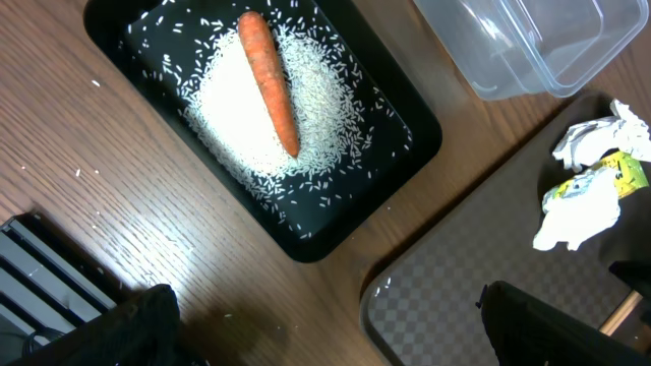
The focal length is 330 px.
Is it more than 10 centimetres from the camera to the spot at pixel (340, 191)? Yes or no?
Yes.

Is it more than 60 centimetres from the camera to the spot at pixel (280, 227)? Yes or no?
No.

Is it more than 40 centimetres from the camera to the spot at pixel (136, 178)? Yes or no?
No.

Is it more than 60 centimetres from the camera to the spot at pixel (308, 202)? Yes or no?
No.

Is it more than 20 centimetres from the camera to the spot at pixel (620, 271)? Yes or no?
Yes.

Is it more than 20 centimetres from the camera to the spot at pixel (235, 113)? Yes or no?
Yes.

